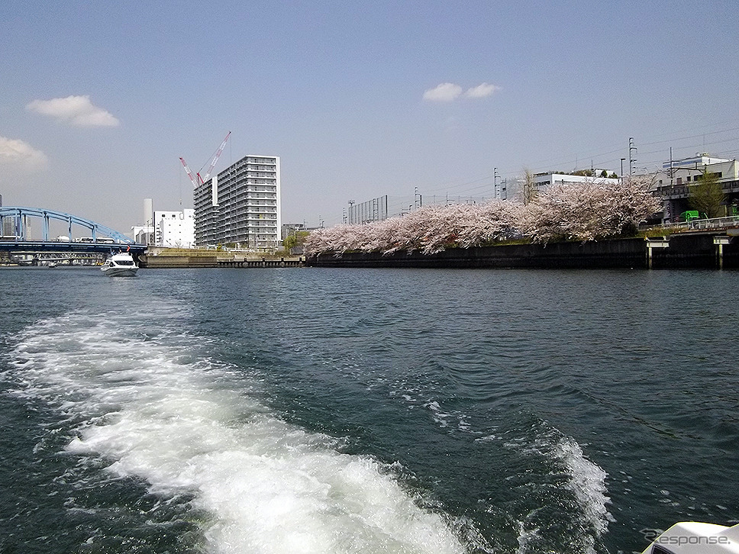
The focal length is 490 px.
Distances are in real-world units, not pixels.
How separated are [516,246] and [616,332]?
4223cm

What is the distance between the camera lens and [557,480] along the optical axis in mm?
4652

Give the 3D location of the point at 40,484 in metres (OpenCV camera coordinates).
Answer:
(-3.08, 1.95, 4.62)

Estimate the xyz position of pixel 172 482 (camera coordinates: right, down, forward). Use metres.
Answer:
(-1.84, 1.92, 4.61)

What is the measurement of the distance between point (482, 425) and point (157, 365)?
644cm

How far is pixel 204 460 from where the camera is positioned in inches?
200

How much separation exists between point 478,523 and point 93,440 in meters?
4.39

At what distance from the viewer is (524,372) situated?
8.86 meters

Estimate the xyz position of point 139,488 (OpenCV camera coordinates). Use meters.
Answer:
(-2.10, 1.93, 4.50)

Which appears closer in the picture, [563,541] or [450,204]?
[563,541]

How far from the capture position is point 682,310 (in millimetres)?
15523

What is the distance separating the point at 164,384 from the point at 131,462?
320cm

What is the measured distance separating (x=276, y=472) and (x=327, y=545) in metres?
1.32

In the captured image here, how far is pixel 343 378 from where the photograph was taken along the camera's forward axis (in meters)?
8.62

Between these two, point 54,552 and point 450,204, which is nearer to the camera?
point 54,552

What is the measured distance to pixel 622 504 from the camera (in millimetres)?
4219

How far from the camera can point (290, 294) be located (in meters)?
29.1

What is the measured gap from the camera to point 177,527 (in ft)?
12.7

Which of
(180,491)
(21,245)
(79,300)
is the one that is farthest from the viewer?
(21,245)

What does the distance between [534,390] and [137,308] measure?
1813 centimetres

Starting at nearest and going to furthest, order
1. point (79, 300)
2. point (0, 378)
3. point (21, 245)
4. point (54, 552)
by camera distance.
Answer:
point (54, 552) < point (0, 378) < point (79, 300) < point (21, 245)

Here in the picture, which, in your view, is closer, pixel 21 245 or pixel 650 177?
pixel 650 177

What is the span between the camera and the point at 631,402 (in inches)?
273
